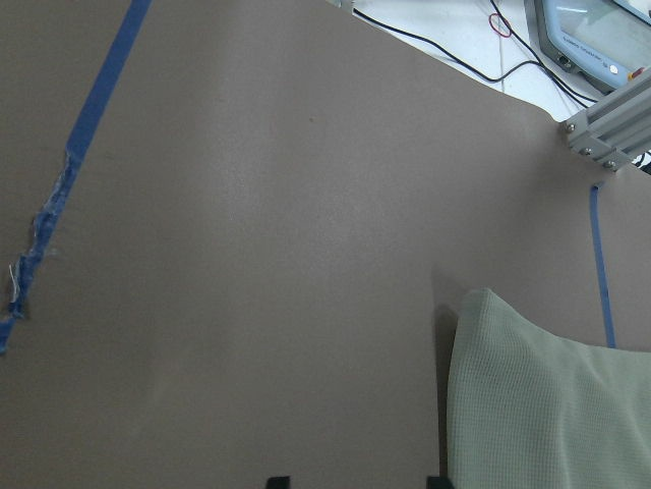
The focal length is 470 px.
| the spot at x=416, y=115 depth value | 0.365 m |
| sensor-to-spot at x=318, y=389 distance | 0.252 m |
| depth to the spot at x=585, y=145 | 0.430 m |
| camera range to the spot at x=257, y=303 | 0.254 m |
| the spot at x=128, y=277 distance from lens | 0.230 m |
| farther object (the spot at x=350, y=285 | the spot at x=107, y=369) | the spot at x=350, y=285 |
